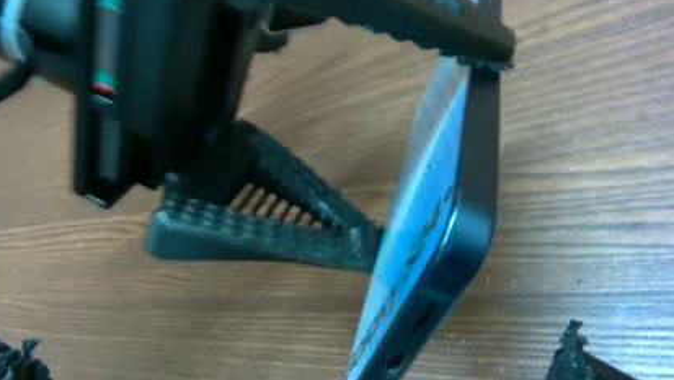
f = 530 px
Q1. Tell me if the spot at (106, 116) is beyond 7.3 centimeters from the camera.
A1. yep

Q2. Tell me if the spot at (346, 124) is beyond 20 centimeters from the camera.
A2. yep

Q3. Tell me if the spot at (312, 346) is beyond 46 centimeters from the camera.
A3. nope

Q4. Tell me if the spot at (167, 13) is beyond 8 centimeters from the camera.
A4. yep

